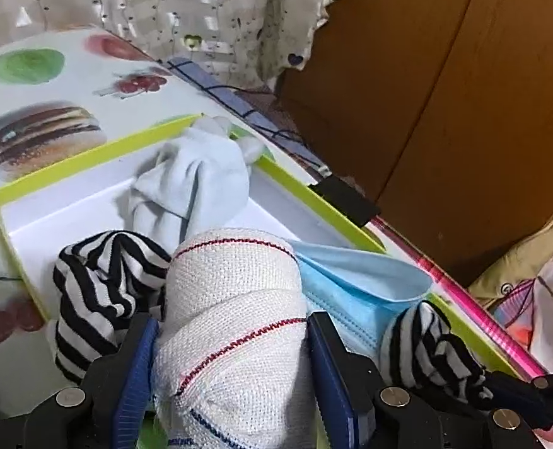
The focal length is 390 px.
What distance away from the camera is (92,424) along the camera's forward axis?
2.64 inches

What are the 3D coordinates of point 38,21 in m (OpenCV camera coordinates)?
(-0.342, -0.306, 0.438)

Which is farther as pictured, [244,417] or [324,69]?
[324,69]

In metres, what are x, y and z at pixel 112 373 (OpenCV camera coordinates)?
(-0.039, 0.036, 0.083)

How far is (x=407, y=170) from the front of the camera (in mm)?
932

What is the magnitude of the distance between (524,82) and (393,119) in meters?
0.340

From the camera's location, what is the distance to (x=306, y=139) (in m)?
1.091

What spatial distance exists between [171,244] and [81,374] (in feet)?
0.277

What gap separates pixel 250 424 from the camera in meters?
0.086

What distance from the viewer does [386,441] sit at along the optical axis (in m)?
0.071

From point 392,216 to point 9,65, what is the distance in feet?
3.061

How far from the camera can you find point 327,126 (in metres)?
1.027

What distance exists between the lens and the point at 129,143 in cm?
21.9

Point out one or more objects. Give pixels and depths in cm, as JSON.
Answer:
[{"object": "blue mask", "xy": [362, 285], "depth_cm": 15.8}, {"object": "pale sock", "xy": [193, 184], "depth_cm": 18.1}, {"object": "striped sock", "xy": [104, 291], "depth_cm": 12.5}, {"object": "green-rimmed tray", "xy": [27, 203], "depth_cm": 18.1}]

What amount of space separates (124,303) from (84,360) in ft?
0.083

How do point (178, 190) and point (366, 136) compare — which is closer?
point (178, 190)

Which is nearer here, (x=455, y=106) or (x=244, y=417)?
(x=244, y=417)

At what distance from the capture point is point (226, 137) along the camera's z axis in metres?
0.207
